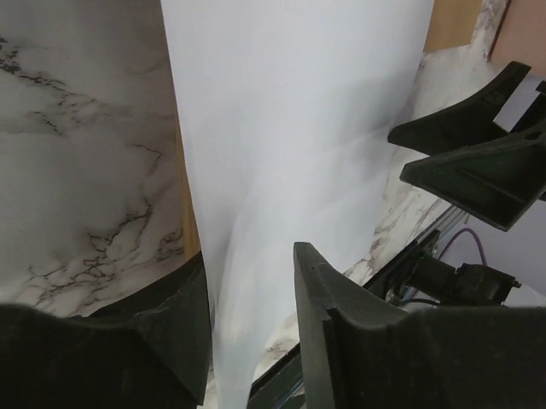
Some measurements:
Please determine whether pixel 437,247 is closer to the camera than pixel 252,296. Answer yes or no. No
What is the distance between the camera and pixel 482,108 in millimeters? 296 mm
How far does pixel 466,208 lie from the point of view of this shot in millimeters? 240 mm
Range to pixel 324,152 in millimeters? 253 mm
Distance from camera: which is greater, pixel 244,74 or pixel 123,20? Pixel 244,74
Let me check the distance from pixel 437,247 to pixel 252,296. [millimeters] 524 mm
